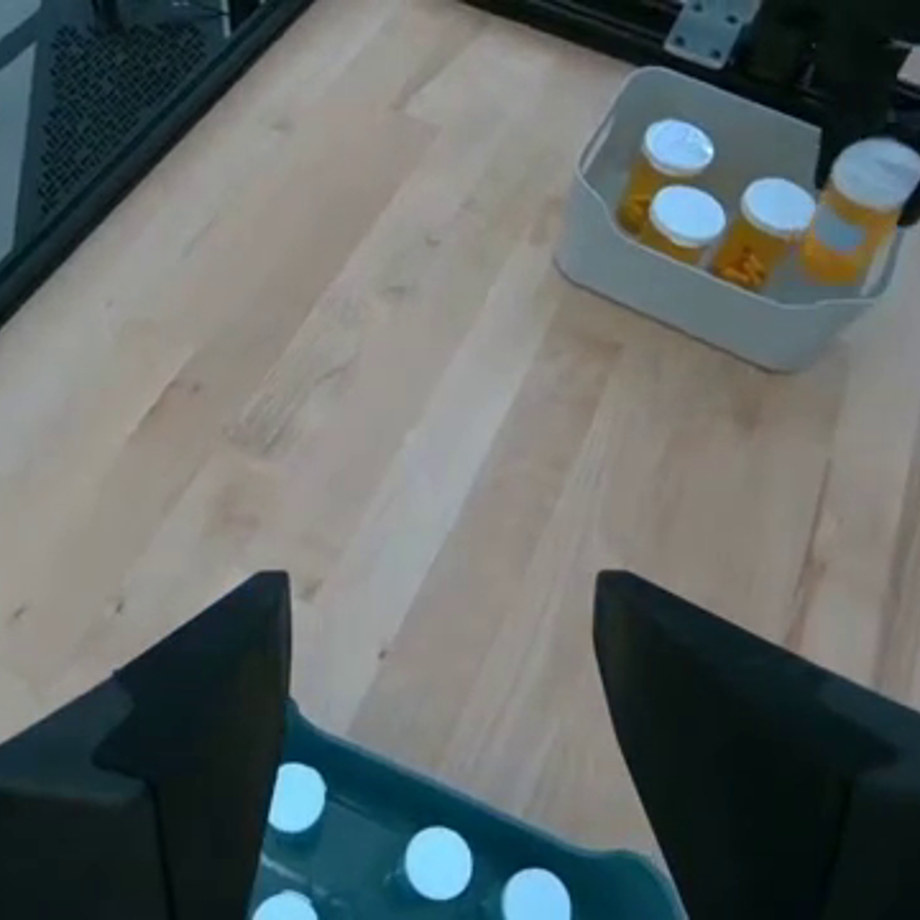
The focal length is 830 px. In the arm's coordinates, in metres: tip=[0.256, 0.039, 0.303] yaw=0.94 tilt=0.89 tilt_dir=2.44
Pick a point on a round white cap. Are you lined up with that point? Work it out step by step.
Round white cap: at (435, 852)
Spot straight below the gripper: (331, 858)
Error right in the image ≈ 0.038 m
Error up in the image ≈ -0.002 m
Image right, in the arm's axes = (cos(yaw), sin(yaw)) = (cos(0.94), sin(0.94)) = (0.590, 0.808)
Image up, in the arm's axes = (-sin(yaw), cos(yaw)) = (-0.808, 0.590)
Move = error right * image right + error up * image up = 0.038 * (0.590, 0.808) + (-0.002) * (-0.808, 0.590) = (0.024, 0.030) m
Goal = tip + move = (0.256, 0.039) + (0.024, 0.030) = (0.280, 0.069) m
Length of the move = sqrt(0.024^2 + 0.030^2) = 0.038 m
Lined up (within 0.02 m)? 0.038 >= 0.02, so no
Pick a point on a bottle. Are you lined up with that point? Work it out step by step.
Bottle: at (880, 169)
Spot straight below the gripper: (331, 858)
Error right in the image ≈ 0.264 m
Error up in the image ≈ 0.308 m
Image right, in the arm's axes = (cos(yaw), sin(yaw)) = (cos(0.94), sin(0.94)) = (0.590, 0.808)
Image up, in the arm's axes = (-sin(yaw), cos(yaw)) = (-0.808, 0.590)
Move = error right * image right + error up * image up = 0.264 * (0.590, 0.808) + 0.308 * (-0.808, 0.590) = (-0.093, 0.395) m
Goal = tip + move = (0.256, 0.039) + (-0.093, 0.395) = (0.163, 0.434) m
Length of the move = sqrt((-0.093)^2 + 0.395^2) = 0.406 m
Lined up (within 0.02 m)? 0.406 >= 0.02, so no
